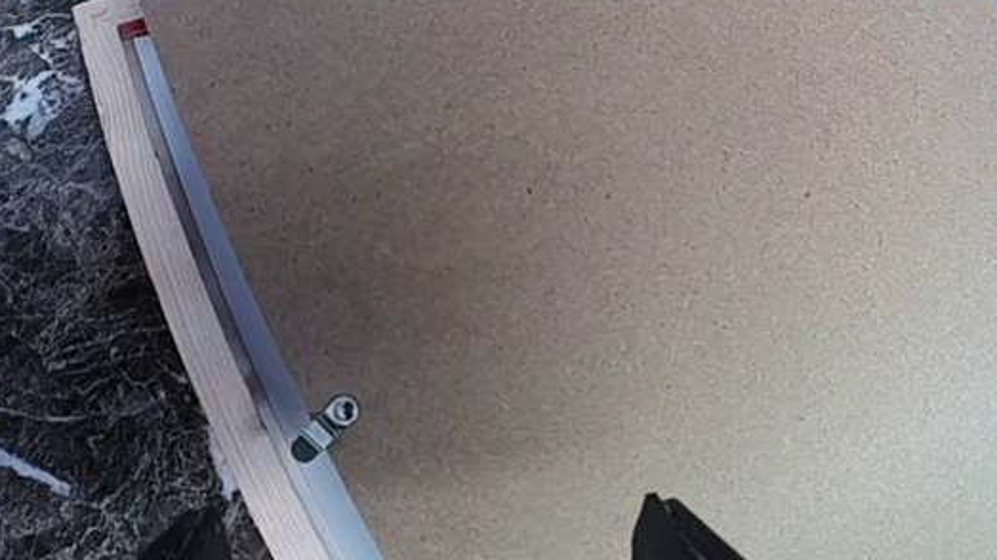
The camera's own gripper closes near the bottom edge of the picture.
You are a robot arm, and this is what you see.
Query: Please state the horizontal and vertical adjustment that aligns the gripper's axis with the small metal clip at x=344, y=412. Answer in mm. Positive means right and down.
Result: [-23, 36]
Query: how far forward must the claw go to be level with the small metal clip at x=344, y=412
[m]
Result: 0.070
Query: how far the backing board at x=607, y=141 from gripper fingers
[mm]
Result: 123
